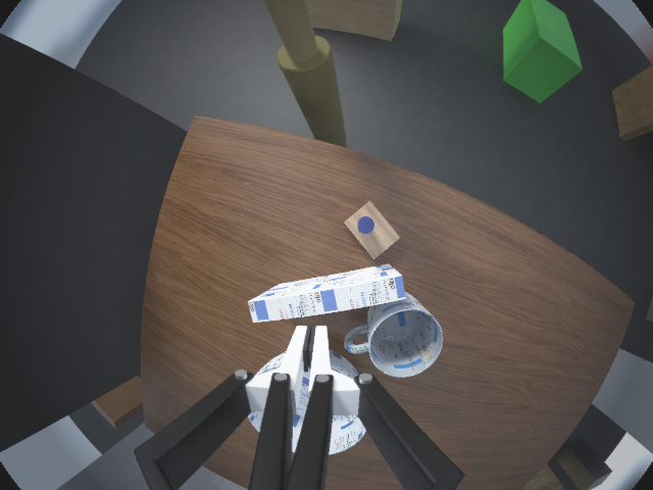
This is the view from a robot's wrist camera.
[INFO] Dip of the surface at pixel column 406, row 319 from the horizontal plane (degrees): 0
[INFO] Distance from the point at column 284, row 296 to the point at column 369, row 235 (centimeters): 13.6
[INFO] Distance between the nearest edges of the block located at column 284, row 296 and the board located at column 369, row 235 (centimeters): 1.0
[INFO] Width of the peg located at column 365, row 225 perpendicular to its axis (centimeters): 1.7
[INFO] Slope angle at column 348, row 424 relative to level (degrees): 80
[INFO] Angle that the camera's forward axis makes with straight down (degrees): 8
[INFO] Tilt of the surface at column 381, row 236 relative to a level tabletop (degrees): 0
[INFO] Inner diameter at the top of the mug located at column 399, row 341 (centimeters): 7.4
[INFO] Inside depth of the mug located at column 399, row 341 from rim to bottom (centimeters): 9.1
